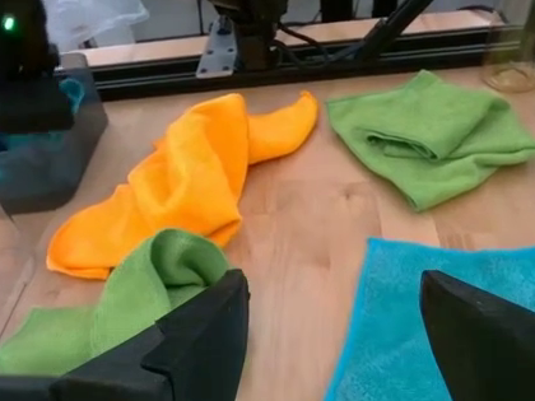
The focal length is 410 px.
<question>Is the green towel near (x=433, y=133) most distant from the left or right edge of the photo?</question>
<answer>left</answer>
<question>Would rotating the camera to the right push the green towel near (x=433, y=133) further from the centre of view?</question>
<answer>no</answer>
